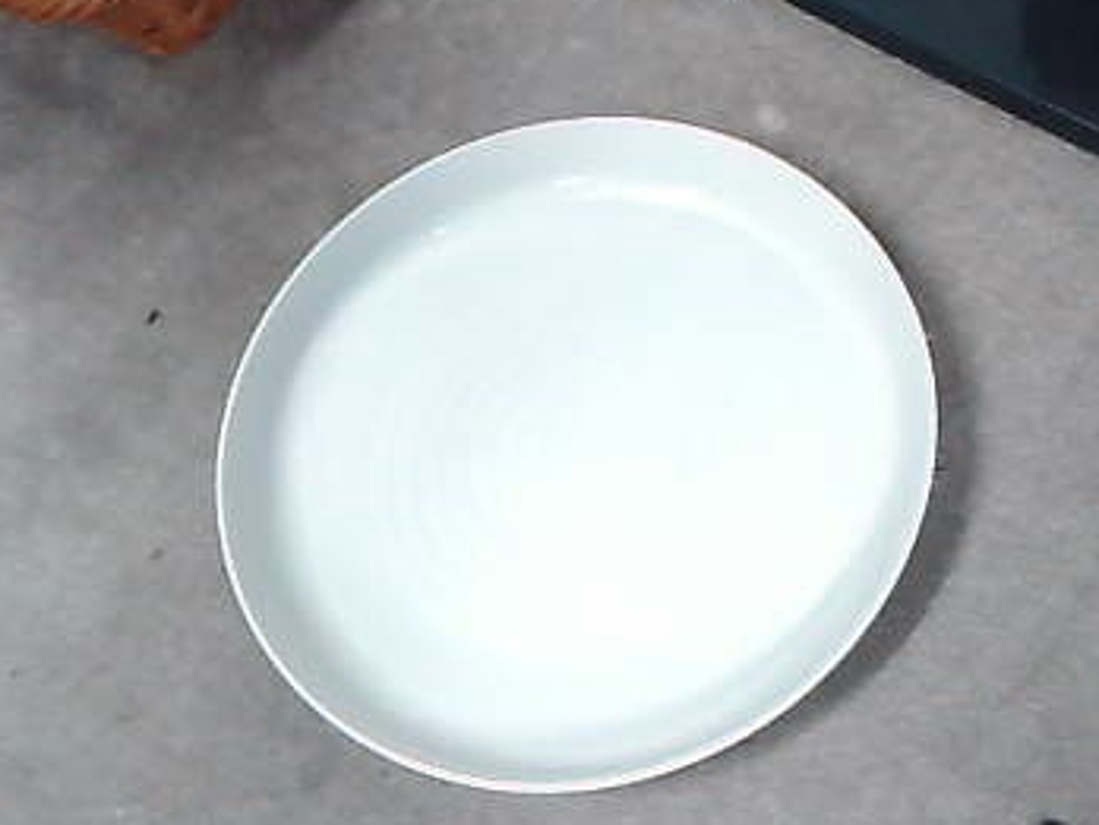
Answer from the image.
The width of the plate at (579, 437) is 18cm.
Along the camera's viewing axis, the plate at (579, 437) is 38cm out.
